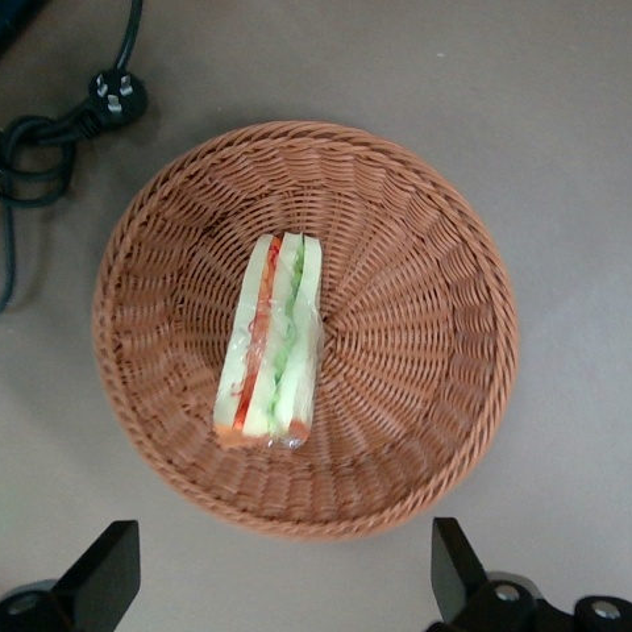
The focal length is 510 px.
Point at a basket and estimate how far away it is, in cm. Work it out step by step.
Pixel: (419, 362)
Opposite edges: (154, 179), (456, 481)
Span in the image = √((456 - 154)² + (481 - 179)²) = 427 px
True span ≈ 29.3 cm
Distance = focal length × true span / span in the image = 510 × 29.3 / 427 = 35.0 cm
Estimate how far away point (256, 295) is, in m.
0.329
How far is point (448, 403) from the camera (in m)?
0.381
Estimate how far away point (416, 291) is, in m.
0.378
